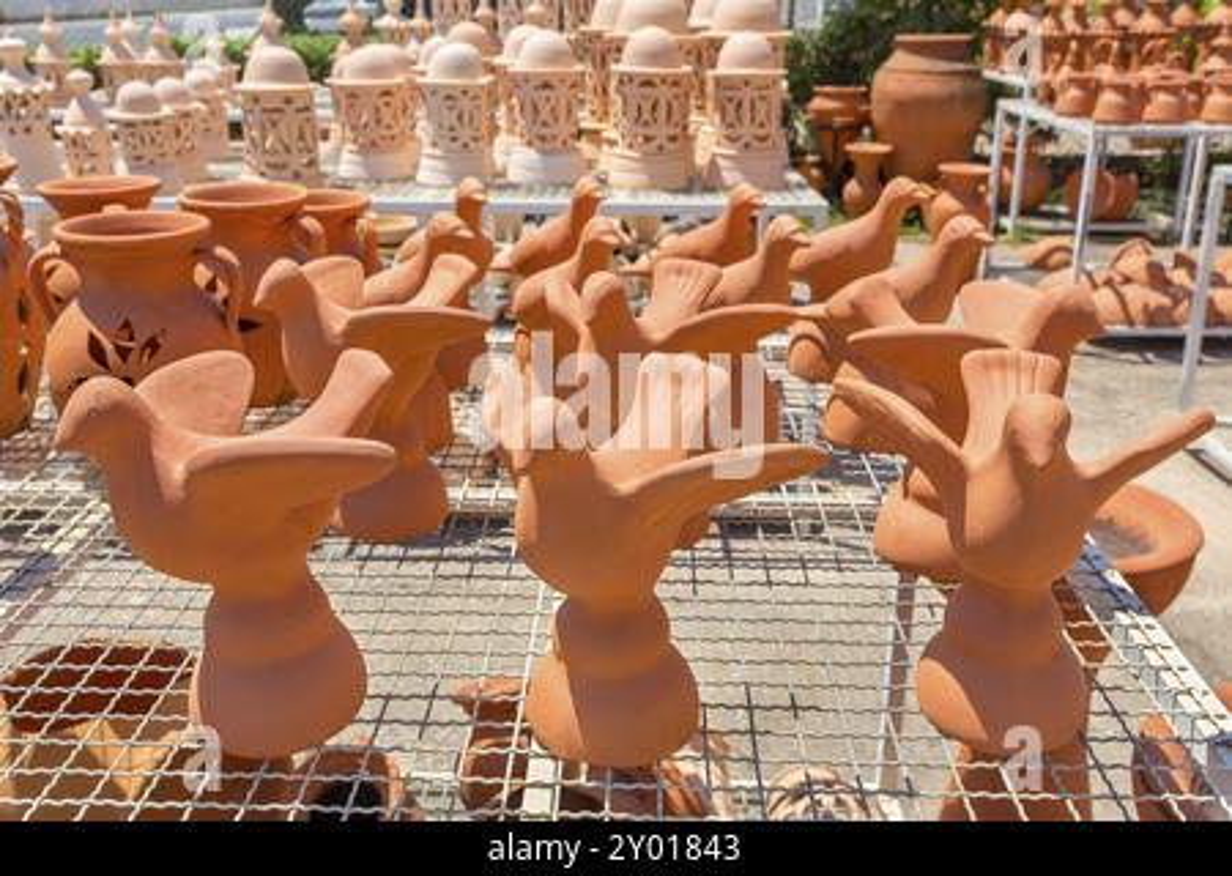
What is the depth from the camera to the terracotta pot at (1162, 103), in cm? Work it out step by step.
Opposite edges: (1142, 107), (1188, 107)
True size across the line of sight ≈ 14.6 cm
Size in the image = 1188 − 1142 = 46 px
Focal length ≈ 1120 px
Depth = focal length × true size / size in the image = 1120 × 14.6 / 46 = 355.5 cm
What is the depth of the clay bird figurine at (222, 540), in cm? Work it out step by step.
Opposite edges: (229, 349), (229, 755)
True size across the line of sight ≈ 30.2 cm
Size in the image = 755 − 349 = 406 px
Depth = focal length × true size / size in the image = 1120 × 30.2 / 406 = 83.3 cm
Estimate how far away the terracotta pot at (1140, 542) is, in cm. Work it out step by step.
Opposite edges: (1111, 498), (1186, 586)
True size across the line of sight ≈ 16.5 cm
Size in the image = √((1186 − 1111)² + (586 − 498)²) = 116 px
Depth = focal length × true size / size in the image = 1120 × 16.5 / 116 = 159.3 cm
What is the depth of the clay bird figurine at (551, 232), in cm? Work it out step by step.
Opposite edges: (501, 271), (599, 181)
True size across the line of sight ≈ 19.7 cm
Size in the image = √((599 − 501)² + (271 − 181)²) = 133 px
Depth = focal length × true size / size in the image = 1120 × 19.7 / 133 = 165.9 cm
